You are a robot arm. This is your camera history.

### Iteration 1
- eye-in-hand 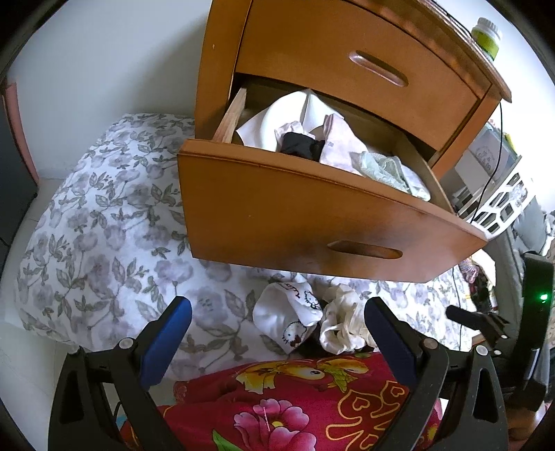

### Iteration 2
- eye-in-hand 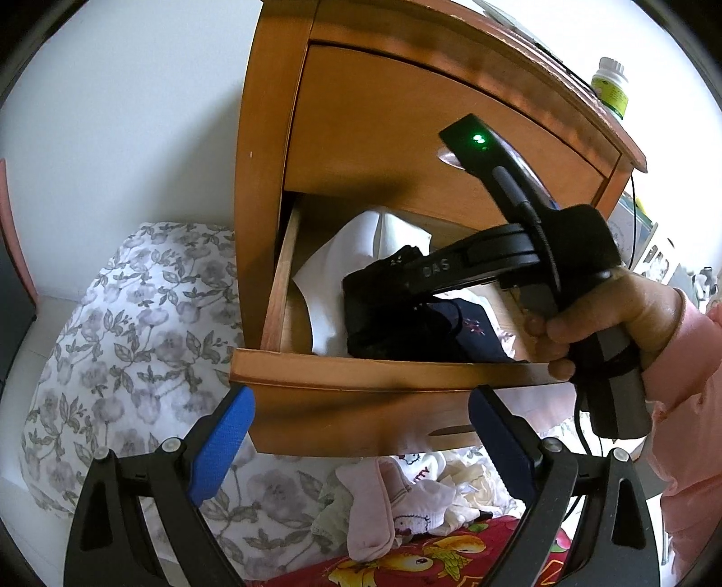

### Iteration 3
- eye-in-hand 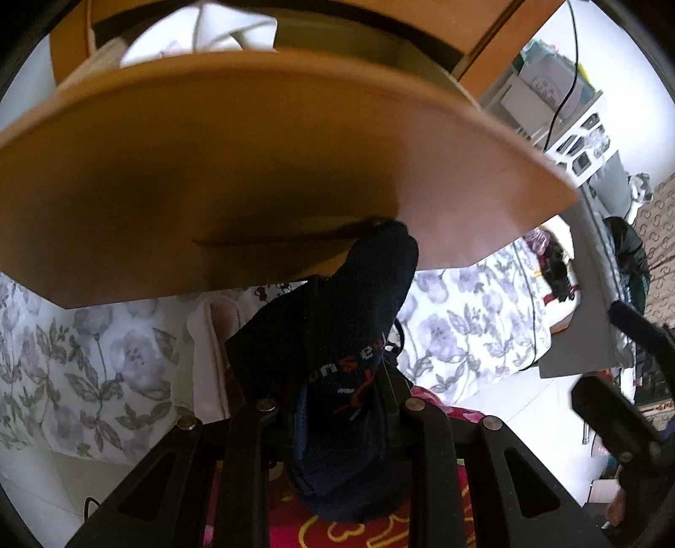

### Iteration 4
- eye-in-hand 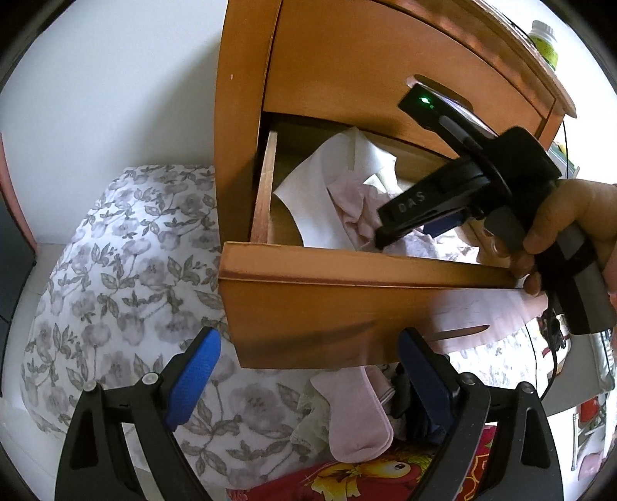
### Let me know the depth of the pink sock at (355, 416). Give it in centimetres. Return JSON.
{"answer_cm": 21.8}

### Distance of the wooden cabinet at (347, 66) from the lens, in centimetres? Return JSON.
{"answer_cm": 16.2}

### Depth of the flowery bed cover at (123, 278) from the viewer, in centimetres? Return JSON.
{"answer_cm": 33.2}

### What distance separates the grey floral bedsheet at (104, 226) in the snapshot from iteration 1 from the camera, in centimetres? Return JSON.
{"answer_cm": 32.8}

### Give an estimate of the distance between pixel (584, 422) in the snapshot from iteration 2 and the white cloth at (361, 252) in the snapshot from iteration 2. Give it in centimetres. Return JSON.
{"answer_cm": 65.2}

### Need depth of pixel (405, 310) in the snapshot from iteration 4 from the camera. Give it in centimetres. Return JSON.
{"answer_cm": 11.6}

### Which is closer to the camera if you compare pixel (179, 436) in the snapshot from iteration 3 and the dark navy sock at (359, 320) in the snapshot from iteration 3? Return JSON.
{"answer": "pixel (179, 436) in the snapshot from iteration 3"}

